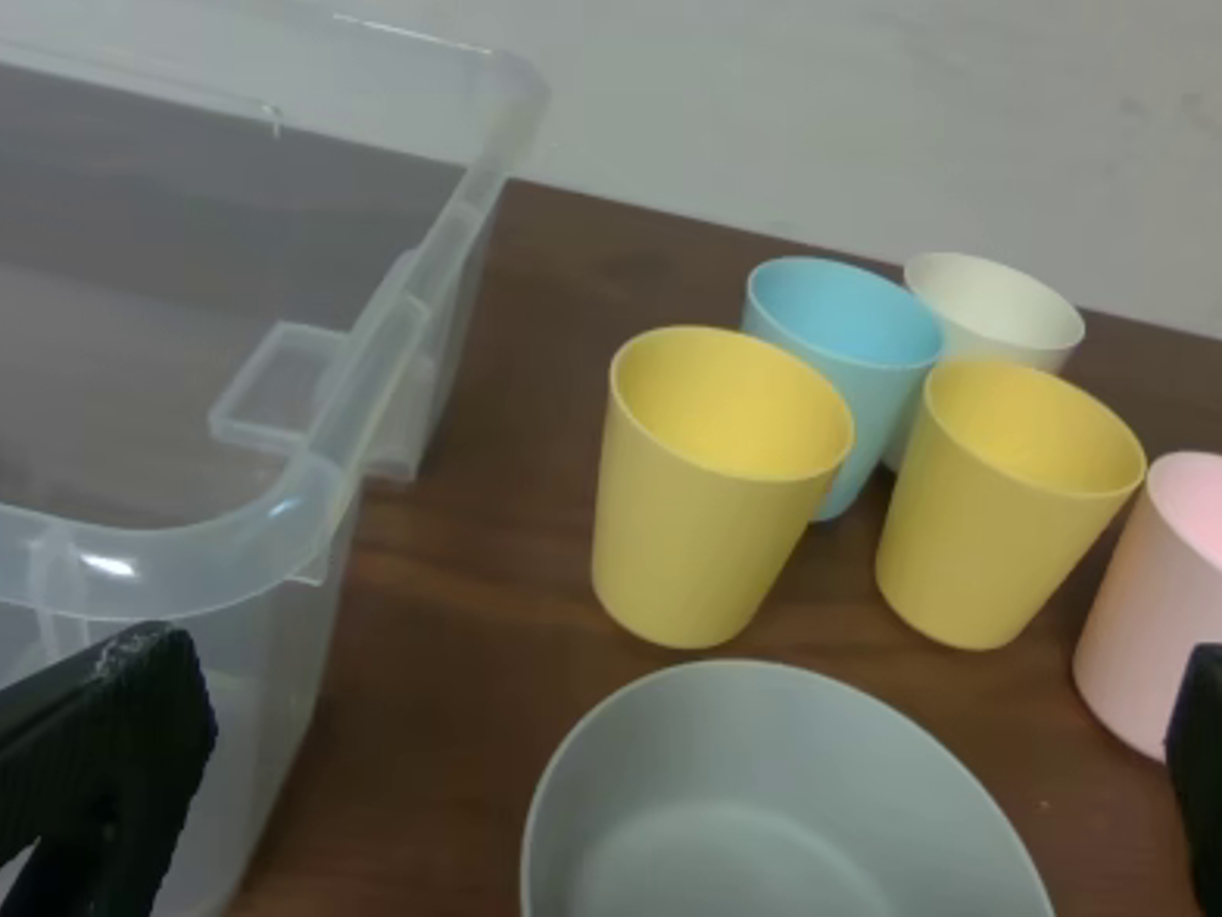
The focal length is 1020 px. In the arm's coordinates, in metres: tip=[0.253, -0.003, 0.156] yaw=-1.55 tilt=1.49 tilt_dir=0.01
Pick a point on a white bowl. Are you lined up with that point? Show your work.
White bowl: at (749, 793)
Going straight down, the gripper lands: below the picture
Gap right in the picture: about 0.048 m
Gap up in the picture: about 0.117 m
Picture right, in the arm's axes = (cos(yaw), sin(yaw)) = (cos(-1.55), sin(-1.55)) = (0.021, -1.000)
Picture up, in the arm's axes = (-sin(yaw), cos(yaw)) = (1.000, 0.021)
Move = gap right * picture right + gap up * picture up = 0.048 * (0.021, -1.000) + 0.117 * (1.000, 0.021) = (0.118, -0.046) m
Target = tip + move = (0.253, -0.003) + (0.118, -0.046) = (0.371, -0.049) m
Distance to move = sqrt(0.118^2 + (-0.046)^2) = 0.127 m
Lined up (within 0.02 m)? 0.127 >= 0.02, so no
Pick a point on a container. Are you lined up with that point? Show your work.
Container: at (91, 185)
Going straight down, the gripper lands: below the picture
Gap right in the picture: about -0.201 m
Gap up in the picture: about 0.278 m
Picture right, in the arm's axes = (cos(yaw), sin(yaw)) = (cos(-1.55), sin(-1.55)) = (0.021, -1.000)
Picture up, in the arm's axes = (-sin(yaw), cos(yaw)) = (1.000, 0.021)
Move = gap right * picture right + gap up * picture up = -0.201 * (0.021, -1.000) + 0.278 * (1.000, 0.021) = (0.274, 0.207) m
Target = tip + move = (0.253, -0.003) + (0.274, 0.207) = (0.527, 0.204) m
Distance to move = sqrt(0.274^2 + 0.207^2) = 0.343 m
Lined up (within 0.02 m)? 0.343 >= 0.02, so no
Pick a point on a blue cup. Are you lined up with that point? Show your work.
Blue cup: at (846, 319)
Going straight down, the gripper lands: below the picture
Gap right in the picture: about 0.084 m
Gap up in the picture: about 0.293 m
Picture right, in the arm's axes = (cos(yaw), sin(yaw)) = (cos(-1.55), sin(-1.55)) = (0.021, -1.000)
Picture up, in the arm's axes = (-sin(yaw), cos(yaw)) = (1.000, 0.021)
Move = gap right * picture right + gap up * picture up = 0.084 * (0.021, -1.000) + 0.293 * (1.000, 0.021) = (0.295, -0.078) m
Target = tip + move = (0.253, -0.003) + (0.295, -0.078) = (0.548, -0.081) m
Distance to move = sqrt(0.295^2 + (-0.078)^2) = 0.305 m
Lined up (within 0.02 m)? 0.305 >= 0.02, so no
